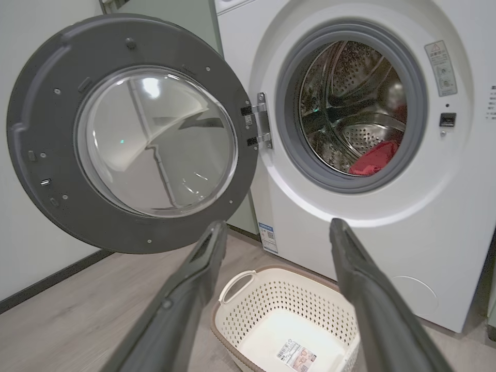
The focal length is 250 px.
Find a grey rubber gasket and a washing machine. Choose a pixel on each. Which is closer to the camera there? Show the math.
Grey rubber gasket: at (360, 31), depth ≈ 42.4 cm
Washing machine: at (355, 114), depth ≈ 82.8 cm
Compare the depths: 42.4 < 82.8
Closer: grey rubber gasket
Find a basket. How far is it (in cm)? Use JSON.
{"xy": [284, 323], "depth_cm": 63.8}
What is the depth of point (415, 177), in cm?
47.4
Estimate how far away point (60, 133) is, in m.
0.39
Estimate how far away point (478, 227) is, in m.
0.42
